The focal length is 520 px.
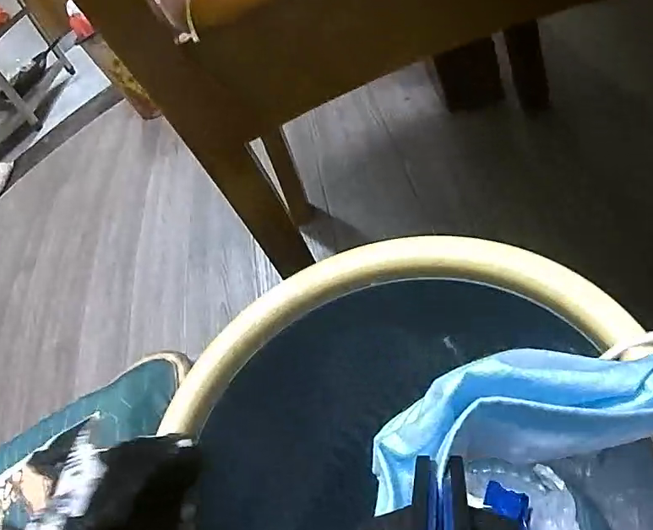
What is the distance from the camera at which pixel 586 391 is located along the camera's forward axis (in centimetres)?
12.5

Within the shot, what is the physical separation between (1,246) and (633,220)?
1504mm

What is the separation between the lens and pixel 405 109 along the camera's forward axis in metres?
0.818

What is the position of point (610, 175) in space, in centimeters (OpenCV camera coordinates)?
(34.3, -12.4, 57.2)

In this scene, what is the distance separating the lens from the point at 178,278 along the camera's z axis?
2.586 feet

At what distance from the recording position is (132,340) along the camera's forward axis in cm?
75.1

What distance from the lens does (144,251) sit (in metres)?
0.881

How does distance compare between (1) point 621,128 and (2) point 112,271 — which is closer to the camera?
(1) point 621,128

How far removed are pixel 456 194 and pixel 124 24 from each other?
515 millimetres

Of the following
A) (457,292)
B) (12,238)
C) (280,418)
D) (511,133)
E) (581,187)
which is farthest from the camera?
(12,238)

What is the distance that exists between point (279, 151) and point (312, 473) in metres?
0.421

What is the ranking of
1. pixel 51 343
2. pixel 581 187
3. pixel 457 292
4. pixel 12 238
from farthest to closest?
pixel 12 238 → pixel 51 343 → pixel 581 187 → pixel 457 292

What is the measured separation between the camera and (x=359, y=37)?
0.240 m

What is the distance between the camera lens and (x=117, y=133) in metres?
1.318

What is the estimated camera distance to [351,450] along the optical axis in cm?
34.2

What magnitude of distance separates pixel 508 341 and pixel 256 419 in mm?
150

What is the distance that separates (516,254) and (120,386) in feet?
0.914

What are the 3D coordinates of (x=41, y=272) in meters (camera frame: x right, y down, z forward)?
(-0.645, -0.010, 1.046)

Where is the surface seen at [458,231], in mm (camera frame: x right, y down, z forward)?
(156, -42, 611)

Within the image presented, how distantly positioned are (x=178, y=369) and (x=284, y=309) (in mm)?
129

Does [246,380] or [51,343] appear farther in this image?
[51,343]

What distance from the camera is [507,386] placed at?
0.129 metres

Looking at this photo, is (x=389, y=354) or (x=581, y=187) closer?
(x=389, y=354)
